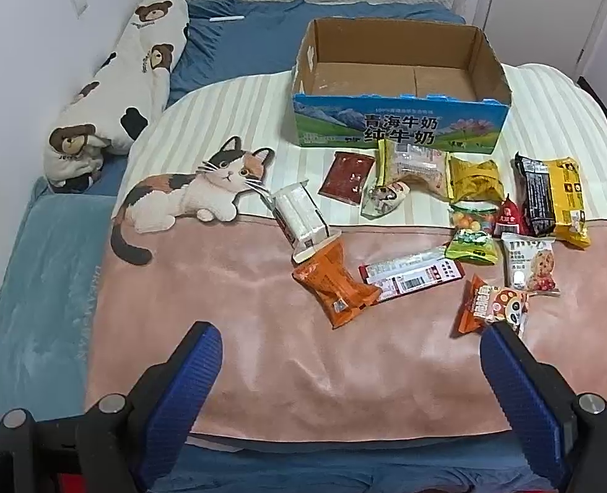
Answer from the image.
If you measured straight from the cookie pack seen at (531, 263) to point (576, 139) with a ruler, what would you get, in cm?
29 cm
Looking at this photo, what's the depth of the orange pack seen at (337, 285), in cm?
49 cm
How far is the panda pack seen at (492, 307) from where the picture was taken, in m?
0.44 m
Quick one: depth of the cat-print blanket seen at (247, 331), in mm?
488 mm
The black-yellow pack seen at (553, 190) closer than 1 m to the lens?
yes
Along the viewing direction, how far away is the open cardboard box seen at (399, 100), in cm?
49 cm
